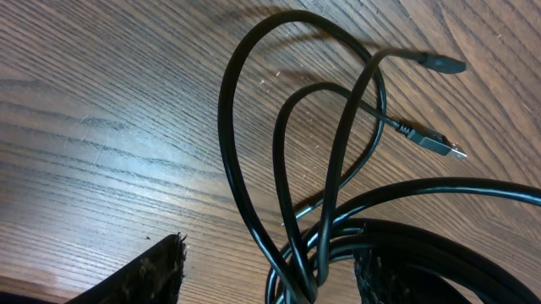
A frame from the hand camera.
[INFO] camera distance difference the surface at x=242, y=163 vs the surface at x=170, y=77: 4 cm
[INFO] foreground pick, the surface at x=247, y=127 vs the surface at x=481, y=163: the surface at x=247, y=127
[INFO] the surface at x=20, y=236 depth: 21 cm
[INFO] the surface at x=445, y=61 distance to camera: 17 cm
[INFO] the surface at x=31, y=33 distance from lens: 14 cm
[INFO] range the surface at x=445, y=61 to the surface at x=481, y=163: 10 cm
